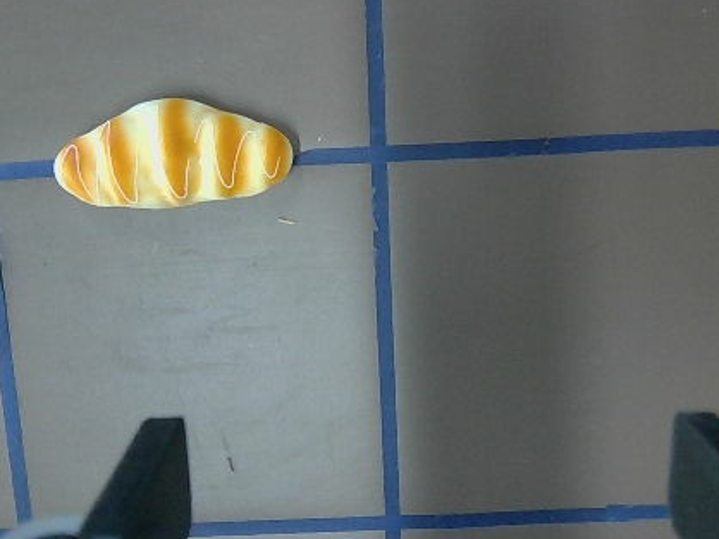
Prompt: Would the spot at <289, 402> be more than 90 centimeters from the camera in this shot?
Response: no

Prompt: Please tell me the depth of the spot at <286, 236> as seen from the camera. (Unit: cm)
Response: about 49.5 centimeters

Prompt: Give the depth of the spot at <618, 197> relative to the camera. (Unit: cm)
Response: about 48.3 centimeters

Prompt: Work out how far the spot at <62, 312> is from the spot at <618, 197>. (Unit: cm)
Response: about 35.1 centimeters

Prompt: What's the depth to the spot at <379, 80> in cm?
Response: about 47.3 centimeters

Prompt: What's the depth of the spot at <675, 393> in this frame in cm?
Response: about 50.8 centimeters

